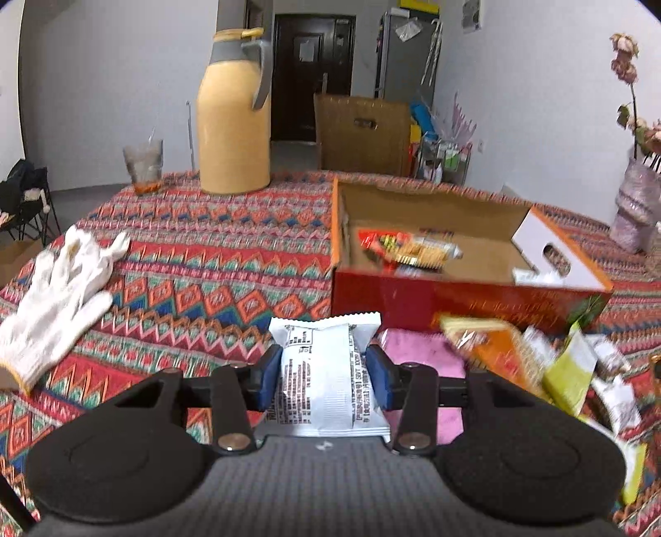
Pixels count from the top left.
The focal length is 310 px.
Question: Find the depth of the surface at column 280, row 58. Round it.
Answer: 147 inches

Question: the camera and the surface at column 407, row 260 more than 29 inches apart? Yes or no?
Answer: no

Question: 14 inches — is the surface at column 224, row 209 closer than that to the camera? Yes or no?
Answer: no

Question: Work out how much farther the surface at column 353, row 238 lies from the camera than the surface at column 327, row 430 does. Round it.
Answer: 12 inches

